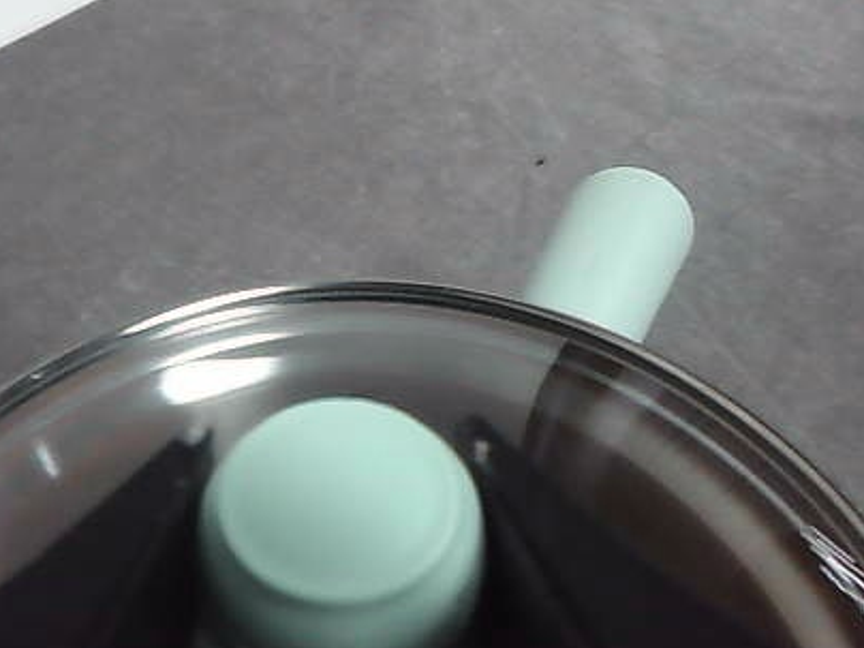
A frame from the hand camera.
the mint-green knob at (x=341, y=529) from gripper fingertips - 2.8 centimeters.
